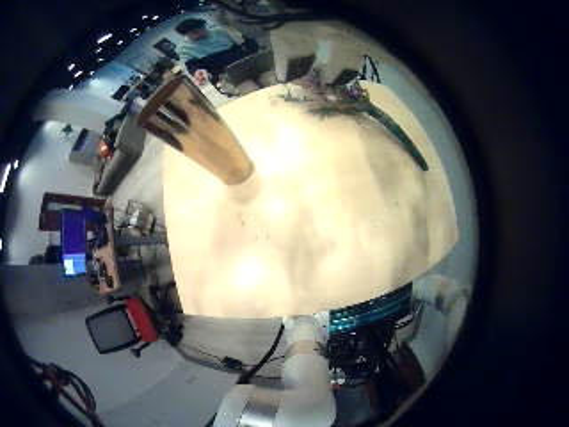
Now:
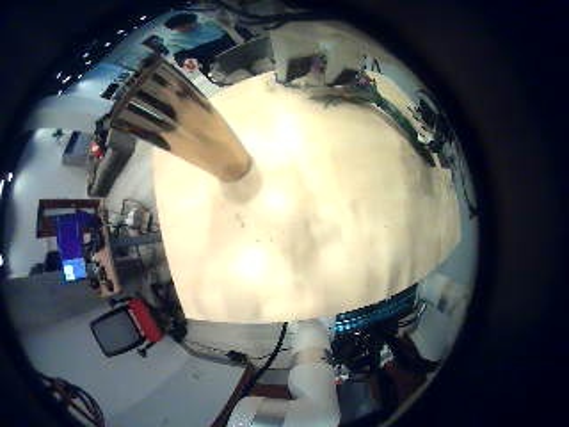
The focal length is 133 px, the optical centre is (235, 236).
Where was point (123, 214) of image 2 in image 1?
[128, 213]
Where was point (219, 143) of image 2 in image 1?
[225, 148]
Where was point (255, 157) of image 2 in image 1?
[256, 162]
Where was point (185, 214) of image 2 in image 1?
[190, 213]
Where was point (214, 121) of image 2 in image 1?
[221, 128]
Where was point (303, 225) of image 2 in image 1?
[300, 226]
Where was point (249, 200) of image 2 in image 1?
[250, 202]
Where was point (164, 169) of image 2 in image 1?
[174, 170]
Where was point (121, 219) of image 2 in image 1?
[125, 219]
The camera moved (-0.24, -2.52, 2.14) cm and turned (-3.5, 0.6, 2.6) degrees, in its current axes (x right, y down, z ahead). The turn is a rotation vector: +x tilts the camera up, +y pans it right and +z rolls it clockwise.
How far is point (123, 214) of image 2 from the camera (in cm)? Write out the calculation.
In image 1: (128, 213)
Lens distortion: too large to triangulate
Depth ≈ 161.5 cm
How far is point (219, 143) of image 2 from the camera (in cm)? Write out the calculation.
In image 1: (225, 148)
Lens distortion: too large to triangulate
Depth ≈ 18.5 cm
